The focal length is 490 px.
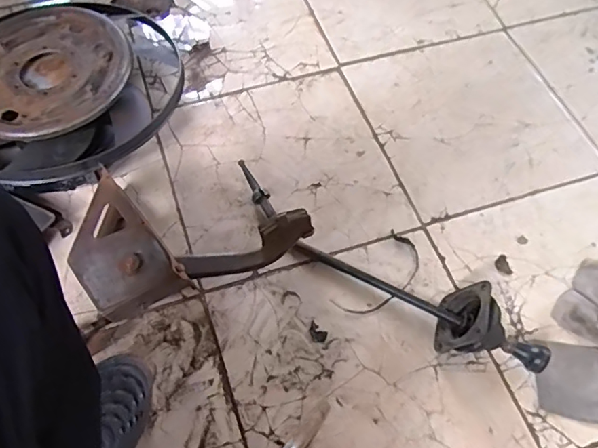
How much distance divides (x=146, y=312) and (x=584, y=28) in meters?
1.067

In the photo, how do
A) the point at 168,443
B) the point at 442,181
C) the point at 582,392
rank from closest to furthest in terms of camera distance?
the point at 168,443 < the point at 582,392 < the point at 442,181

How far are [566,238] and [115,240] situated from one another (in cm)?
75.3

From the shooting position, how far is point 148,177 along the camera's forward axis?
2.895 feet

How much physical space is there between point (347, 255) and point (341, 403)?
24.1cm

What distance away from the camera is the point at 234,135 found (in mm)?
935

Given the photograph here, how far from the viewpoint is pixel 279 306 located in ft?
2.594

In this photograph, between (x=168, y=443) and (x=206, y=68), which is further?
(x=206, y=68)

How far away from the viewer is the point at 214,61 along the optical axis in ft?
3.350

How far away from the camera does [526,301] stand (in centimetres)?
82.0

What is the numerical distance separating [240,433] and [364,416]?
0.183 meters

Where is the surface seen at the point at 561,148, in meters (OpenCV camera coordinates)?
(0.494, -0.143, 0.955)

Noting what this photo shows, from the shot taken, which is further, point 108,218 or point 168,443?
point 108,218

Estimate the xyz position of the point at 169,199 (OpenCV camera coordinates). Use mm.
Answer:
(-231, -43, 869)

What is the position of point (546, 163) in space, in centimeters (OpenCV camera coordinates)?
(45.8, -11.3, 93.8)

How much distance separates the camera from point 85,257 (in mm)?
743

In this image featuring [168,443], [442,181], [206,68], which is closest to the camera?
[168,443]

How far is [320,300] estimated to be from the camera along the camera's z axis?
2.622 feet

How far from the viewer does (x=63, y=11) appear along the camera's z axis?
0.869 m

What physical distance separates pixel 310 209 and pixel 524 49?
595 mm

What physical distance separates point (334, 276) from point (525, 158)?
1.435 feet

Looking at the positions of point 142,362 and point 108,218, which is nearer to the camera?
point 142,362

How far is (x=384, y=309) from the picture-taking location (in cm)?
80.2
